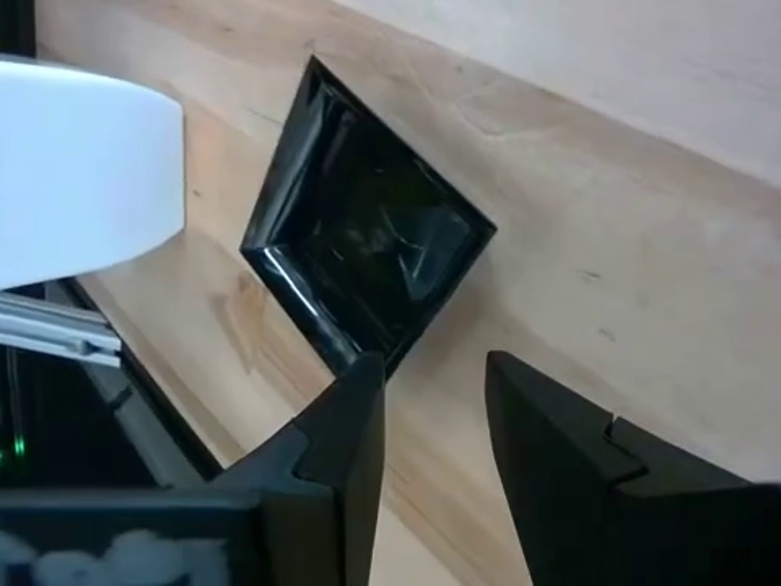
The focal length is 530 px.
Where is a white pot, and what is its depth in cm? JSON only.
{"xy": [67, 131], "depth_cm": 16.0}
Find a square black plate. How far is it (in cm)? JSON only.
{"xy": [368, 236], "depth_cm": 14.0}
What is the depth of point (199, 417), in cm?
23.4
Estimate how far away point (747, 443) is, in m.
0.092
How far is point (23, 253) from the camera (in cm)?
15.9
